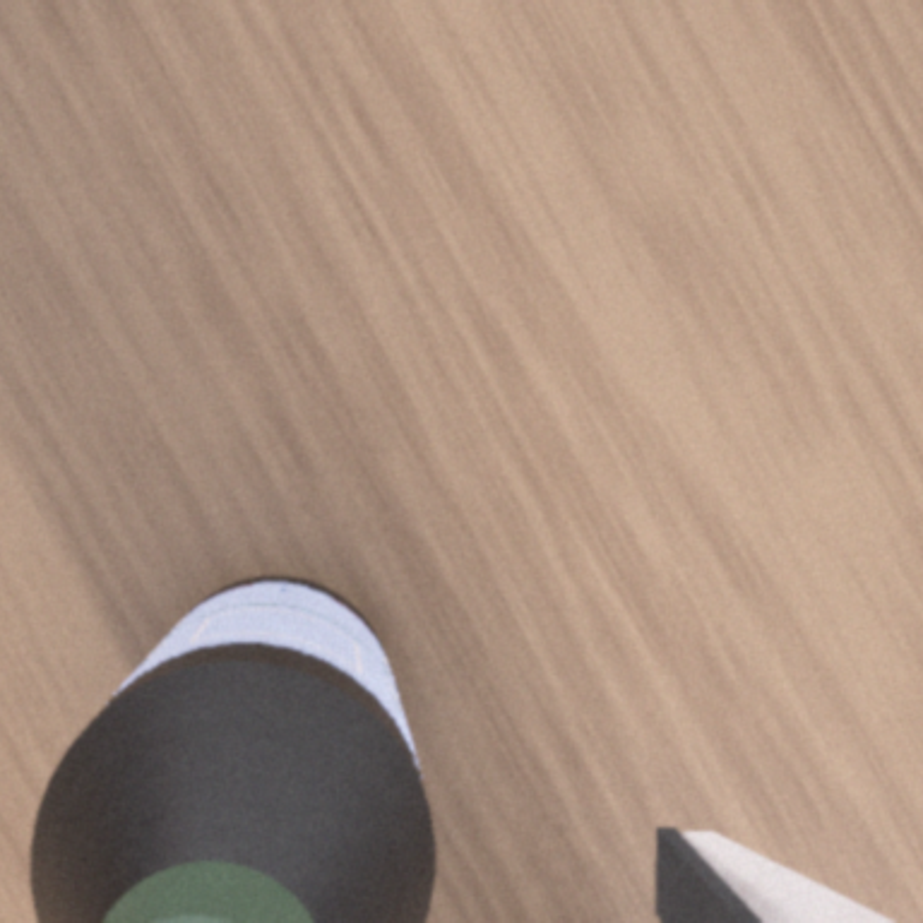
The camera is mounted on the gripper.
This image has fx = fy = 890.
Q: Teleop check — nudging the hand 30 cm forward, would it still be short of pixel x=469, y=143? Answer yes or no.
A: no
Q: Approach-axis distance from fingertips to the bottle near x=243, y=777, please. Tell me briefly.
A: Something like 2.5 cm.
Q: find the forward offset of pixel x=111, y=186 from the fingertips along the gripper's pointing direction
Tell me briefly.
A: 14.7 cm along the approach axis.
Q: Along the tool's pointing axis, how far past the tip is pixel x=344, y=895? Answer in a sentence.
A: Pixel x=344, y=895 is 2.2 cm ahead.
